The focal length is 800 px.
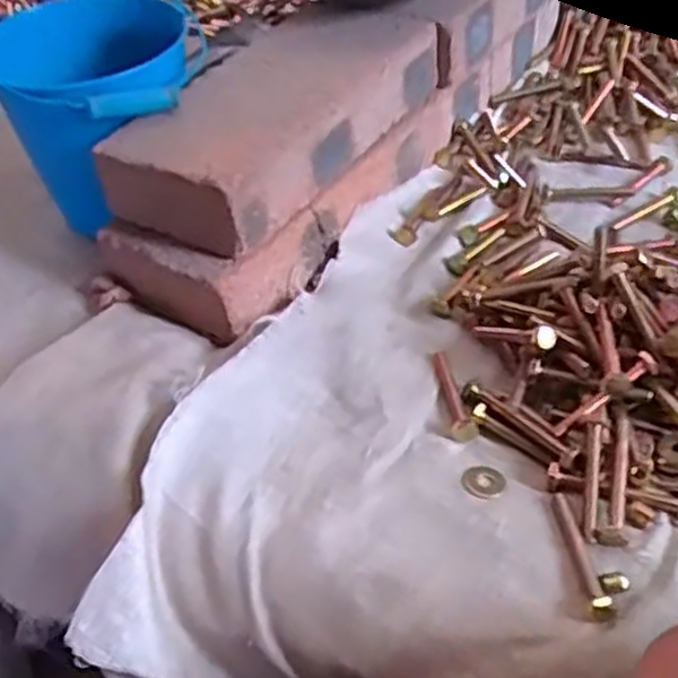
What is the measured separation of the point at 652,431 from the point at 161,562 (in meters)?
0.261

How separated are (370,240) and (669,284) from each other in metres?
0.195

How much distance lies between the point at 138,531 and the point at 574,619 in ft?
0.681

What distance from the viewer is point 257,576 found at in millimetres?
389

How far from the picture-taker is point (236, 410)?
0.432 m

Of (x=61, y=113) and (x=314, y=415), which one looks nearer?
(x=314, y=415)

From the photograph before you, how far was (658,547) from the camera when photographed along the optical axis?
0.376 meters

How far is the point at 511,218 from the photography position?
21.99 inches

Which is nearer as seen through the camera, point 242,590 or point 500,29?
point 242,590

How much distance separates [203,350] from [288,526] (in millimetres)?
127

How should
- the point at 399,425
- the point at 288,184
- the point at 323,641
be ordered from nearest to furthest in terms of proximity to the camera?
the point at 323,641, the point at 399,425, the point at 288,184

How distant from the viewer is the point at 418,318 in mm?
501

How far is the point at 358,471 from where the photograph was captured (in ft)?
1.358

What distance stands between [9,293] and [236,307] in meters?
0.167

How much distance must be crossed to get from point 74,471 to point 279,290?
0.163 meters

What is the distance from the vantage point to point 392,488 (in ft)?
1.334

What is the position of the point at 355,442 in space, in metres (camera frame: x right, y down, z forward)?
(0.009, 0.056, 0.428)

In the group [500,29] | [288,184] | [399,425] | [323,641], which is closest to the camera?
[323,641]

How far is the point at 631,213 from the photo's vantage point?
565 mm

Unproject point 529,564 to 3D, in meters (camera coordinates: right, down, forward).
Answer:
(0.090, 0.107, 0.376)

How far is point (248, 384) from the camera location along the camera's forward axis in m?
0.442

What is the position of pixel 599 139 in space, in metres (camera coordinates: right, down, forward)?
(0.203, -0.155, 0.620)

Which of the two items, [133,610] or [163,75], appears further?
[163,75]
